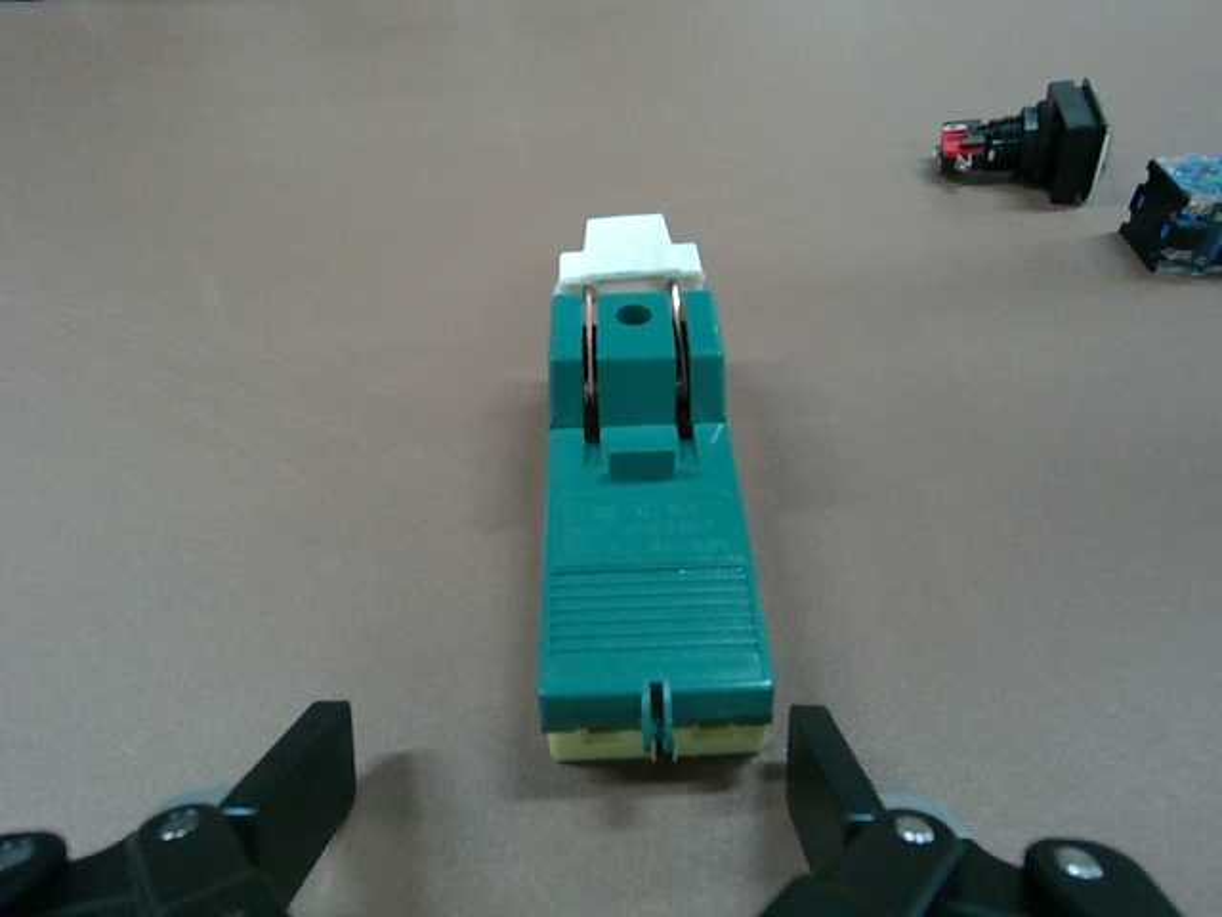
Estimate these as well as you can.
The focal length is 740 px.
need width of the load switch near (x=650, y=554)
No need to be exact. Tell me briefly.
The real-world width of the load switch near (x=650, y=554) is close to 42 mm.
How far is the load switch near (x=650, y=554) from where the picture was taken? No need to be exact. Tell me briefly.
Measured from the camera, the load switch near (x=650, y=554) is 151 mm away.
